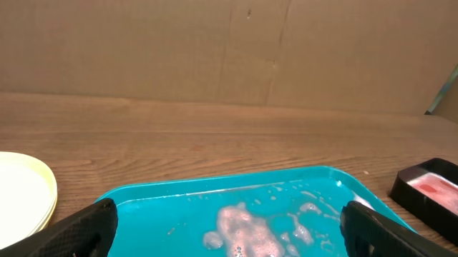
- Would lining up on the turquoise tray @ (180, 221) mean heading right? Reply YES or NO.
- NO
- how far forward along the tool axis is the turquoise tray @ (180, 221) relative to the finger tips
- 14 cm
